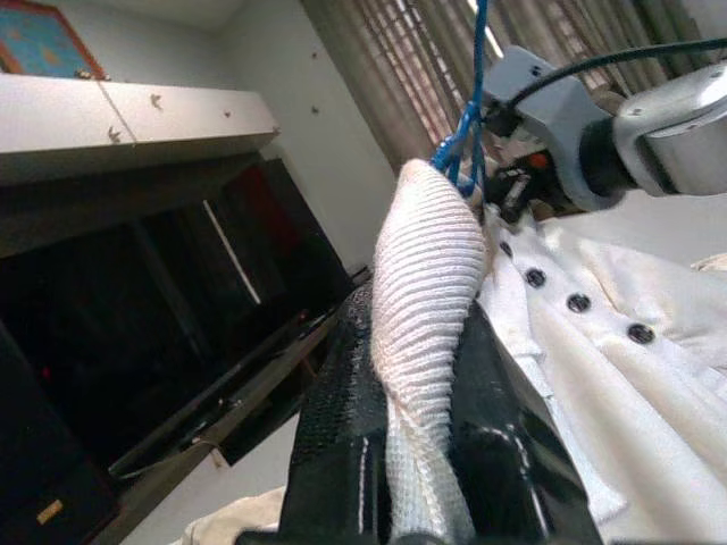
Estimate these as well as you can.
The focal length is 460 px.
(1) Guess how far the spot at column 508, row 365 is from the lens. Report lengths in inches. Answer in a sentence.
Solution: The spot at column 508, row 365 sits 2.4 in from the camera.
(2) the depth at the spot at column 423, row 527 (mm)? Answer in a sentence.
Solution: The distance from the camera to the spot at column 423, row 527 is 55 mm.
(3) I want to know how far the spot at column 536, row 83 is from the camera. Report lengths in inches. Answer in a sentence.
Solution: The depth of the spot at column 536, row 83 is 10.4 in.
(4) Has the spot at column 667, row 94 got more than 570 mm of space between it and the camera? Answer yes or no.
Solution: No
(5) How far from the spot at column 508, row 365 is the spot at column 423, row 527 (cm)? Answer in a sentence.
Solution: The spot at column 423, row 527 and the spot at column 508, row 365 sit about 2.3 cm from each other.
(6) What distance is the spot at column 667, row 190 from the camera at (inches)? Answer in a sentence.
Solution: Along the camera's viewing axis, the spot at column 667, row 190 is 10.1 in out.
